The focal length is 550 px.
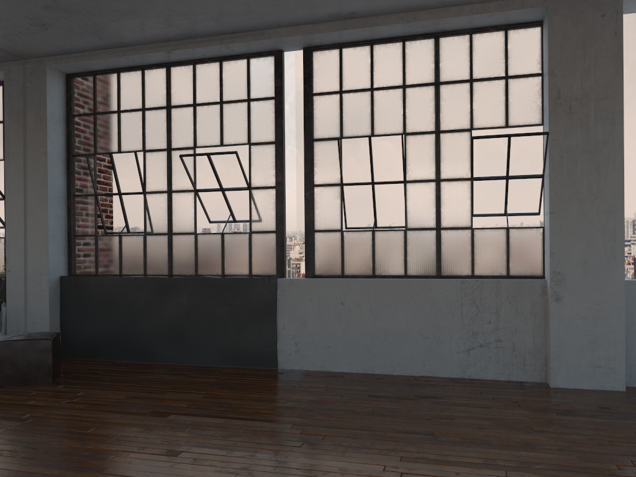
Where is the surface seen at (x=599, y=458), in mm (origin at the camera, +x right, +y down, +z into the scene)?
(1543, 1121, 3023)

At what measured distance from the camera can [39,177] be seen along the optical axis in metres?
5.94

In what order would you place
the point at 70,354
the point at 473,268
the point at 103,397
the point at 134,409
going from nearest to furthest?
the point at 134,409 < the point at 103,397 < the point at 473,268 < the point at 70,354

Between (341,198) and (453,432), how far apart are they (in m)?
2.60

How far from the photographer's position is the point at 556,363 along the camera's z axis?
15.0 ft

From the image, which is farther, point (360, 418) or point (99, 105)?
point (99, 105)

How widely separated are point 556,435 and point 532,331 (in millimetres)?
1498

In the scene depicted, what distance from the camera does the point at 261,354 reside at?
5.43m

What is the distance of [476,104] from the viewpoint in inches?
198

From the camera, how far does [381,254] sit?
5.28m

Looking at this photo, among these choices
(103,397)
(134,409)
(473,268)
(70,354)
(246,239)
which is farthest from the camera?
(70,354)

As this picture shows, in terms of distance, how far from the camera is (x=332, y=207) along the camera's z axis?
5405 millimetres

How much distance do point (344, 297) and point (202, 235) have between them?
1.68m

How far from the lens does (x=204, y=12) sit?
484 cm

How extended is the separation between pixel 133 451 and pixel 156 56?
13.4ft

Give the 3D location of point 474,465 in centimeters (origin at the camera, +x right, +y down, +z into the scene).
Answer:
(83, 113, 294)

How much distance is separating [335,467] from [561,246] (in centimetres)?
279

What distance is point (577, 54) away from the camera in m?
4.51

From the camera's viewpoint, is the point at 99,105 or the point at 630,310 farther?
the point at 99,105

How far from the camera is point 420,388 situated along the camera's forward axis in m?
4.58

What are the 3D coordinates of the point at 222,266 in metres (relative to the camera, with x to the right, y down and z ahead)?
(-0.99, 0.13, 5.71)

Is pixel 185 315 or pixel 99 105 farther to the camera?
pixel 99 105

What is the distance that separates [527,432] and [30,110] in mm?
5754
